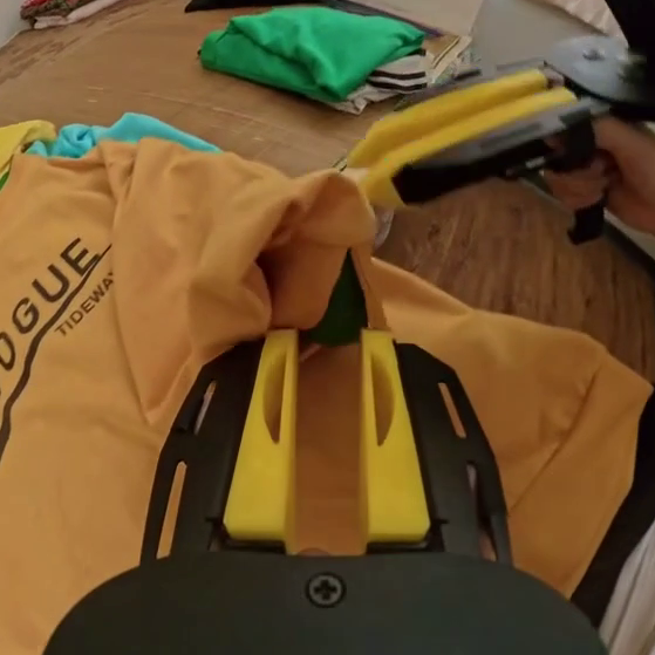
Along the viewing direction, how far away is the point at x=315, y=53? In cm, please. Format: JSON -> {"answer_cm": 41}
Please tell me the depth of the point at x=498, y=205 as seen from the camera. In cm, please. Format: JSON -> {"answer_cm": 125}
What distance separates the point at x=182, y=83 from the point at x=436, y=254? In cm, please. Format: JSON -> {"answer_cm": 89}
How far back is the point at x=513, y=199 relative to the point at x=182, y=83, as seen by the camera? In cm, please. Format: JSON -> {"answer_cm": 82}
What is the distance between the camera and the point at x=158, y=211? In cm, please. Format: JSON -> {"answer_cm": 24}
